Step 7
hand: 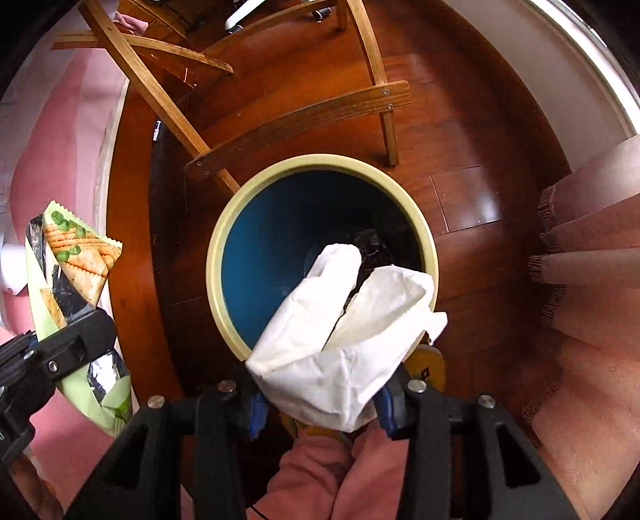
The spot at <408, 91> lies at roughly 27 cm from the camera.
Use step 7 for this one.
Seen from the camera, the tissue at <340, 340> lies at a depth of 8 cm.
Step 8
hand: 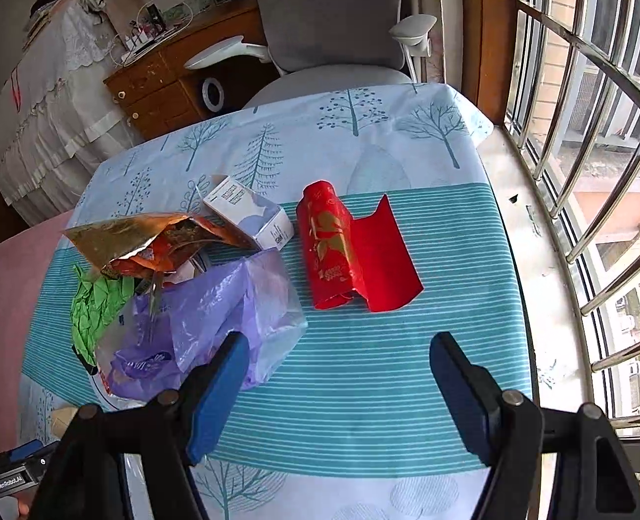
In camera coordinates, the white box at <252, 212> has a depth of 24 cm.
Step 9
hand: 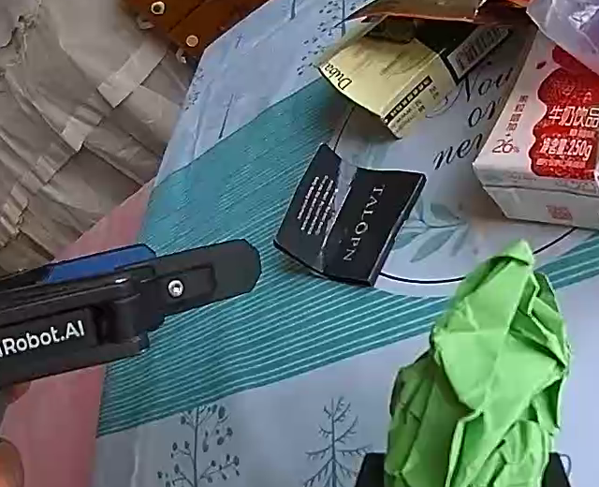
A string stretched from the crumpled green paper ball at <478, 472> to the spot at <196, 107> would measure 52 cm.
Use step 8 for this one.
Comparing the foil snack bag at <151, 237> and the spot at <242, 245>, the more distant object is the spot at <242, 245>.
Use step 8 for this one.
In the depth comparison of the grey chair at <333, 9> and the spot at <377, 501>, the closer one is the spot at <377, 501>.
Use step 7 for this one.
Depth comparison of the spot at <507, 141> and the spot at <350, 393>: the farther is the spot at <507, 141>.
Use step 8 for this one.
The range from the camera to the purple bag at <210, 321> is 15 cm.
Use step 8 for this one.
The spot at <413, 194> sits 25 cm from the camera.
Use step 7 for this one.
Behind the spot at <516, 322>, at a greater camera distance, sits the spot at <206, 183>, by 19 cm.
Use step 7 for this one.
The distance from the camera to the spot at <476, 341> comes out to 39 cm.
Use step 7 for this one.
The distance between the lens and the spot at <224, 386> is 8 cm.
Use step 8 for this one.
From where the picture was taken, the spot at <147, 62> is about 82 cm away.
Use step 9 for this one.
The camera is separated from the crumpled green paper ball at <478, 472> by 8 cm.
